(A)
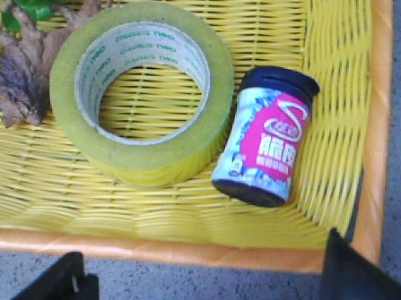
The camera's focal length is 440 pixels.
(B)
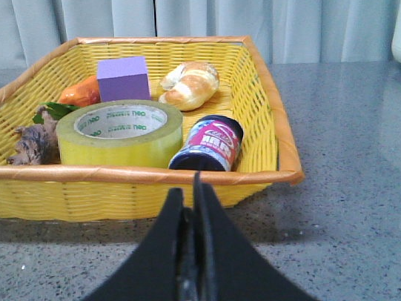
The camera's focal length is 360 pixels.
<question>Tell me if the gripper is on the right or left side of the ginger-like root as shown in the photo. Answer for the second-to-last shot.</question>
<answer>Right.</answer>
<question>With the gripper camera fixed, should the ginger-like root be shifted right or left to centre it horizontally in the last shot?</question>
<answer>Right.</answer>
